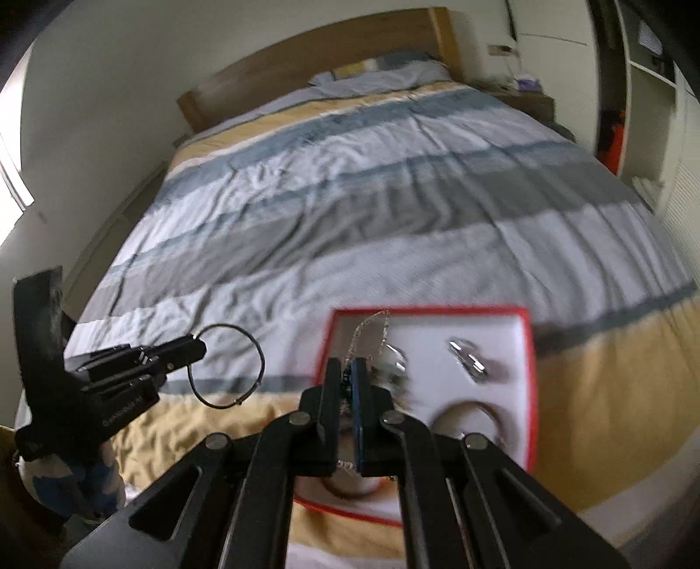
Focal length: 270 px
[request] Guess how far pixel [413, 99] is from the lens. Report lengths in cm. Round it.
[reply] About 86 cm.
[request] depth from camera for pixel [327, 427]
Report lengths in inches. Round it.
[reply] About 3 in.
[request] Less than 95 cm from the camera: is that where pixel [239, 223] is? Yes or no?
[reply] Yes.
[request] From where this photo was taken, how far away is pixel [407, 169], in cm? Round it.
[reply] About 49 cm.
